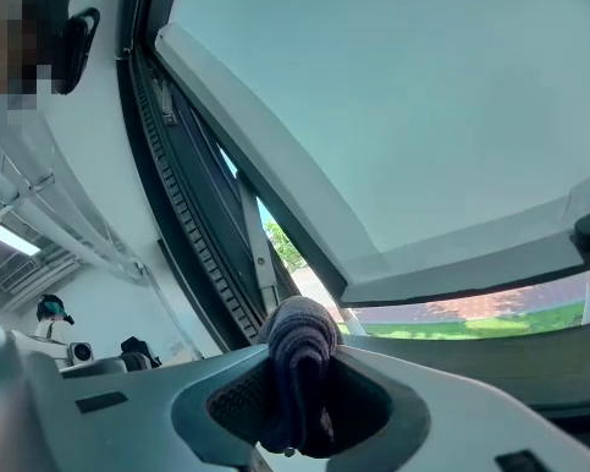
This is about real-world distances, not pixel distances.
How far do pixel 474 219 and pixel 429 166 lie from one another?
7.9cm

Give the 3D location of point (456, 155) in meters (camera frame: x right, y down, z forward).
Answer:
(0.163, -0.088, 0.146)

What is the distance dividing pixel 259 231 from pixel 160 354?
12.807 feet

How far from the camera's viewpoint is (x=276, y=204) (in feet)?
0.995

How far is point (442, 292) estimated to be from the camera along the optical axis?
0.554ft

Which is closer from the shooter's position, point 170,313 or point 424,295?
point 424,295

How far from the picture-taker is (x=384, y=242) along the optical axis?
0.815 ft

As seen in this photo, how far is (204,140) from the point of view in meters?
0.330

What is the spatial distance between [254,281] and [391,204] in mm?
221

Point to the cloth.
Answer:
[301, 328]

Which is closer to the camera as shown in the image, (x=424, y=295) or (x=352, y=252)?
(x=424, y=295)

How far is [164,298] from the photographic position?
9.025 ft

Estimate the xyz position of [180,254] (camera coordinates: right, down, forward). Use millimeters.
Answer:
(-165, 24, 244)

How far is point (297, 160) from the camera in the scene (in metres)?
0.282

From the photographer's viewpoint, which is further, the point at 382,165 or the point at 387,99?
the point at 382,165

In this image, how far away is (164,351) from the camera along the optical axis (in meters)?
2.596

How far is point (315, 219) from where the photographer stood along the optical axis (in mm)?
312

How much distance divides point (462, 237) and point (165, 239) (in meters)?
0.394
